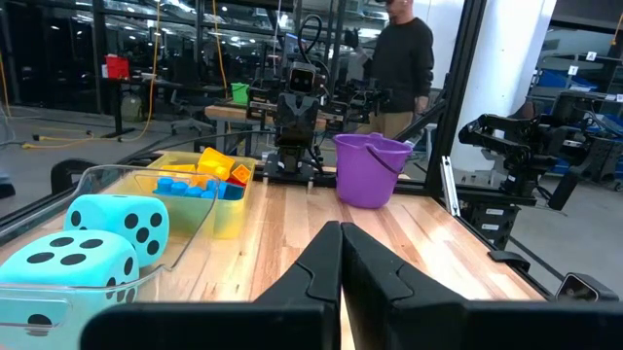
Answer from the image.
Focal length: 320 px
[request] Give me the range from the camera to the spot at x=548, y=235. Report lengths in cm. Leave out the unit.
[reply] 280
[request] What depth does the camera see the spot at x=329, y=192 at, in cm? Leave out the unit.
[reply] 74
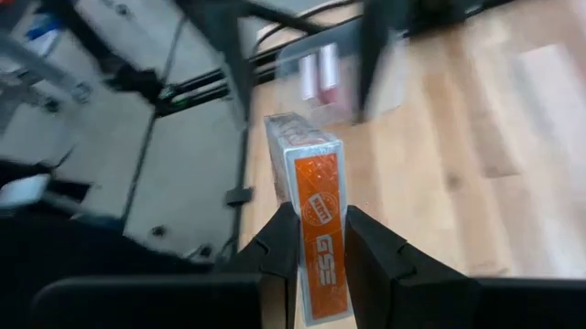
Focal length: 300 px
[request] Give me the range from the camera to the spot at x=85, y=105. Report lengths in cm. Leave out the unit.
[reply] 307
[request] What depth does the camera see the spot at x=349, y=17 at, in cm? Leave out the unit.
[reply] 60
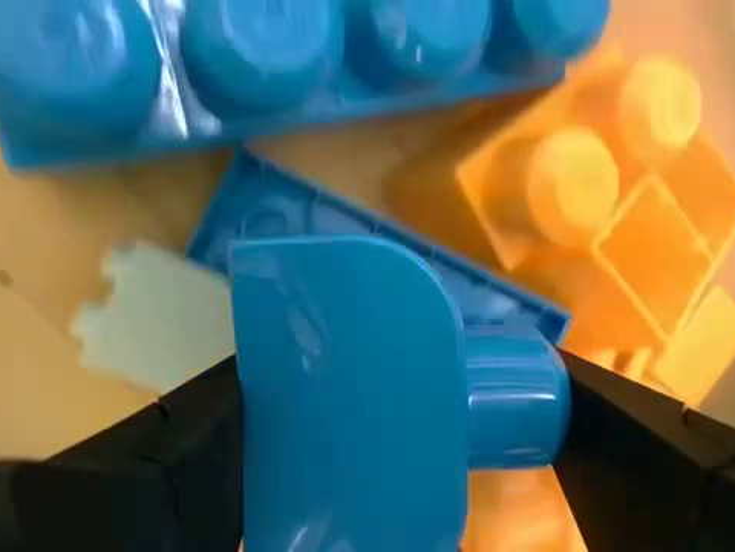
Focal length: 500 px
[request] Give me the range from the camera to the spot at x=150, y=163. Report lengths in cm. Leave out the unit.
[reply] 13
[request] What depth does the camera see the spot at x=576, y=373 at, in cm? Leave out the unit.
[reply] 9
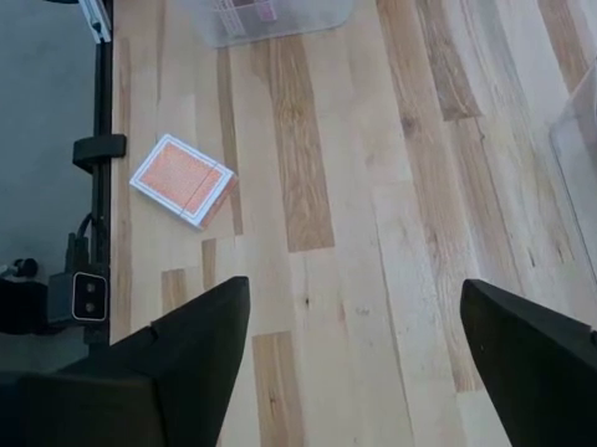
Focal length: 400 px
[request] Give me the range from the camera to the spot at x=101, y=119. Report lengths in cm. Leave out the unit.
[reply] 48
[request] What depth does the camera see the spot at x=217, y=176 at, in cm? Leave out the unit.
[reply] 42
